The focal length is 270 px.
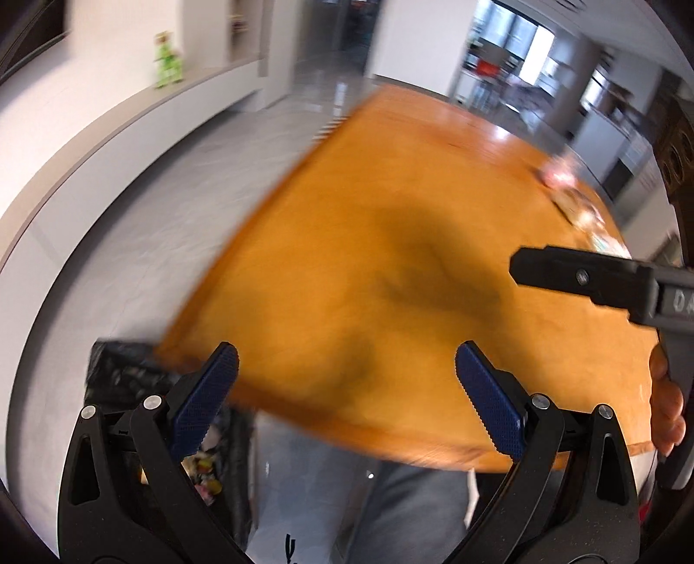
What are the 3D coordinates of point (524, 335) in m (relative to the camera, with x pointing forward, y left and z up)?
(0.193, -0.153, -0.051)

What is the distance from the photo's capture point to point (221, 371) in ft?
0.289

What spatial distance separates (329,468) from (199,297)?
488 millimetres

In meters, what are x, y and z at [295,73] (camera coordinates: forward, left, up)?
(1.789, 0.453, 1.758)

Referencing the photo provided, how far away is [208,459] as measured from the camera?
386 millimetres

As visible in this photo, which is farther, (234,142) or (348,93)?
(348,93)

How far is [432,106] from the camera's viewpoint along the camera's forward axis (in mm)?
491

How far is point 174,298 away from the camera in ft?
1.948

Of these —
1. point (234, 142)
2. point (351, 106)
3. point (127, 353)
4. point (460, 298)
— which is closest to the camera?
point (460, 298)

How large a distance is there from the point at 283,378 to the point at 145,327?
2.026ft

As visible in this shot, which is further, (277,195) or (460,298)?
(277,195)

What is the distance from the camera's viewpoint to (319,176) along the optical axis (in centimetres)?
26.0

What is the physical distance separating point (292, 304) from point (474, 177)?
11.98 inches

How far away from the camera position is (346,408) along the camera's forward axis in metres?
0.144

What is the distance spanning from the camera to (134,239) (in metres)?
0.658

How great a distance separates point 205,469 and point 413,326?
509mm

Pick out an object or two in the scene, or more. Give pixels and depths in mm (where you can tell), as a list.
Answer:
- bin bag (126,382)
- table (390,243): 223 mm

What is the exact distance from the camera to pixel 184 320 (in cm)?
15.4
